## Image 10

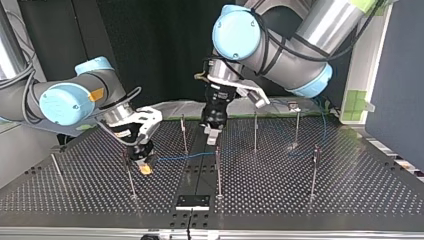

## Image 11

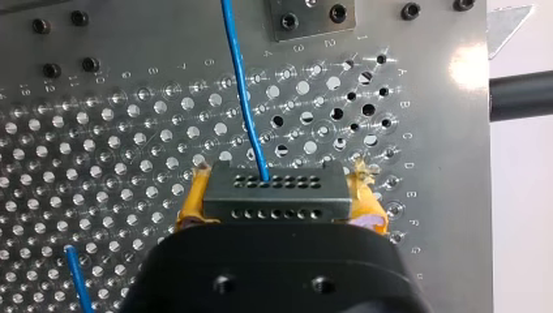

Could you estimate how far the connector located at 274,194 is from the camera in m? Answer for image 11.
0.110 m
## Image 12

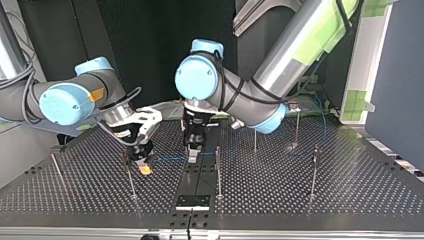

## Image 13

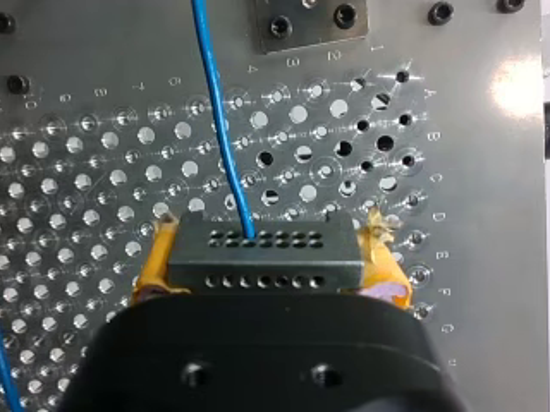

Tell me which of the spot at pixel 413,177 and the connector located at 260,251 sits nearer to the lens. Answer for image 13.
The connector located at 260,251
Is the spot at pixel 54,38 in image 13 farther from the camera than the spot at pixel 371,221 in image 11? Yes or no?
Yes
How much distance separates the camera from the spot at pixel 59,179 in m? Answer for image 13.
0.279 m
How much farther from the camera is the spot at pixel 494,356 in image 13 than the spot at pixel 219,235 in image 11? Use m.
0.189 m
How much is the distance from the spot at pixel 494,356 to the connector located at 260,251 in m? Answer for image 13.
0.210 m
